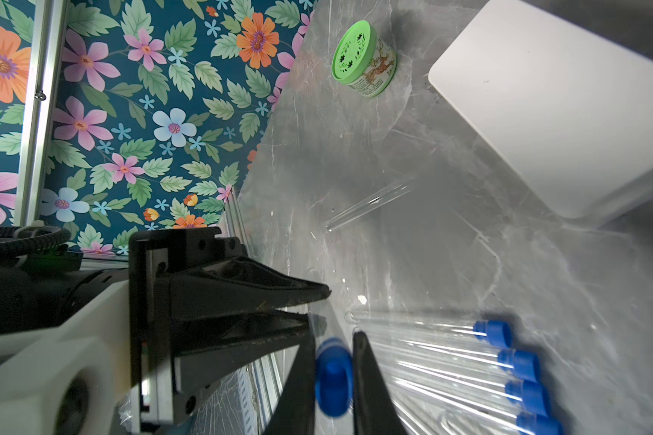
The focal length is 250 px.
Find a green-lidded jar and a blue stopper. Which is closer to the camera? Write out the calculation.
Green-lidded jar: pixel (364, 58), depth ≈ 28.1 cm
Blue stopper: pixel (334, 363), depth ≈ 9.0 cm
Depths: 9.0 < 28.1
Answer: blue stopper
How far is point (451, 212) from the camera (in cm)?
22.2
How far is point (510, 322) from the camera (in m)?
0.17
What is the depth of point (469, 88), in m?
0.17
